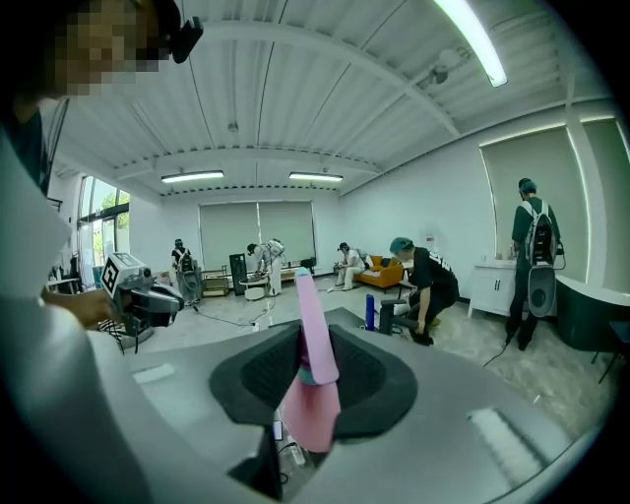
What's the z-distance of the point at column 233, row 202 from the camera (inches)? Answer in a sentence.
The distance from the camera to the point at column 233, row 202 is 161.9 in.
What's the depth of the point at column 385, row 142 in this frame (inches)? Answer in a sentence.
Along the camera's viewing axis, the point at column 385, row 142 is 90.9 in out.
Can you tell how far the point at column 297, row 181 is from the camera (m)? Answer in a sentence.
The point at column 297, row 181 is at a depth of 4.196 m.
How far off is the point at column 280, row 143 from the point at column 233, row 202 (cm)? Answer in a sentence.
The actual distance between the point at column 233, row 202 and the point at column 280, row 143 is close to 267.0 cm.
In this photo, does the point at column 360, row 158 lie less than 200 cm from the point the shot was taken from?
No.
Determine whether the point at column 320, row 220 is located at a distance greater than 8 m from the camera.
No.
